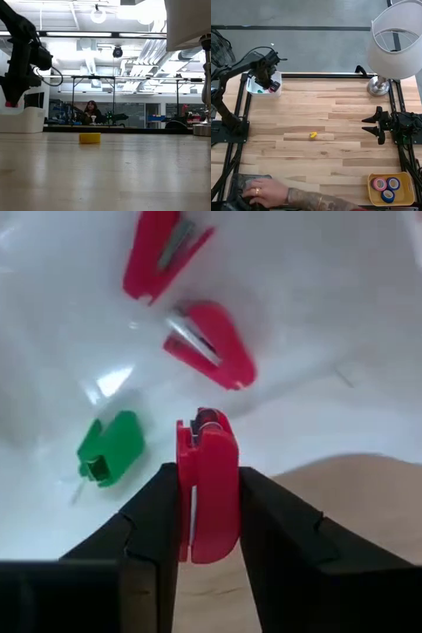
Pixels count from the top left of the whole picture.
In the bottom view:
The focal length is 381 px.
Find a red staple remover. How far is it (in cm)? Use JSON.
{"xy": [204, 490], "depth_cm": 9.2}
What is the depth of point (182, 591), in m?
0.248
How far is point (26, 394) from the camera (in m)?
0.196
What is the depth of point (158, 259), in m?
0.145
